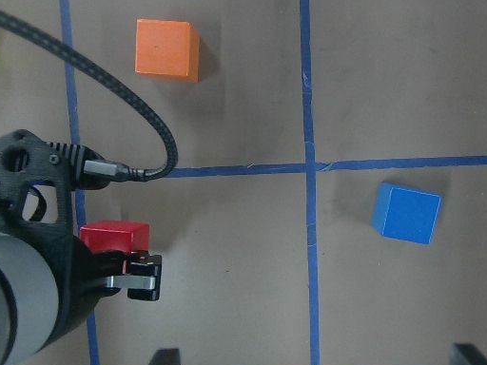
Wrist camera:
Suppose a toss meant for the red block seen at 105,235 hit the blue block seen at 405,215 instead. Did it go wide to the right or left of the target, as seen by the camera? right
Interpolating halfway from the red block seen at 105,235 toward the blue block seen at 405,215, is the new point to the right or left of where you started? right
